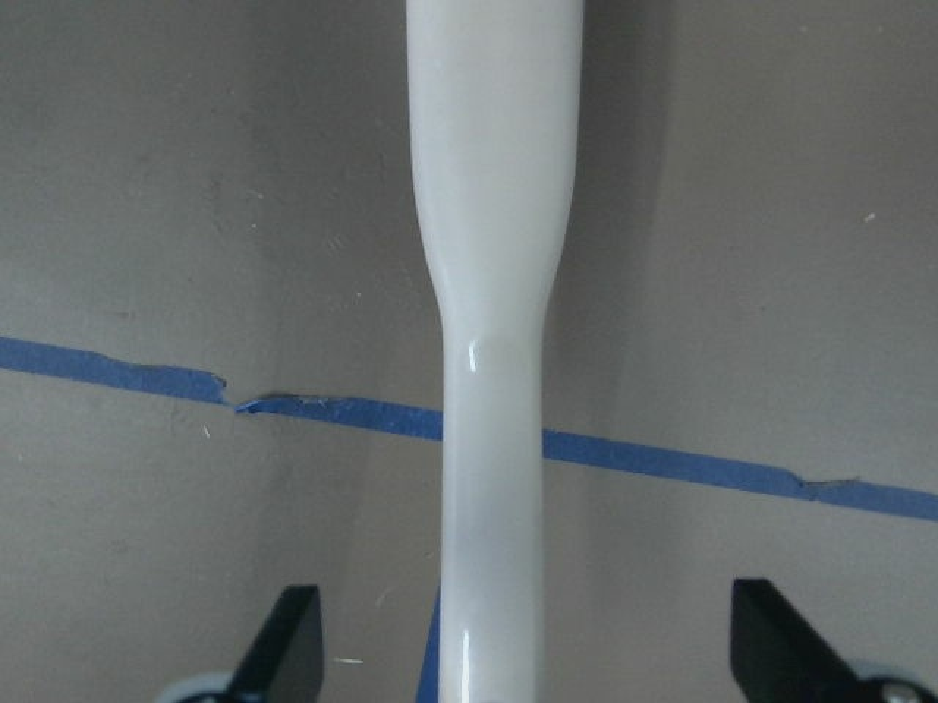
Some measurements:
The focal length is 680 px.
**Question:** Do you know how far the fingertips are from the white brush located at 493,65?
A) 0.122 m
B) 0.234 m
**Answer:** A

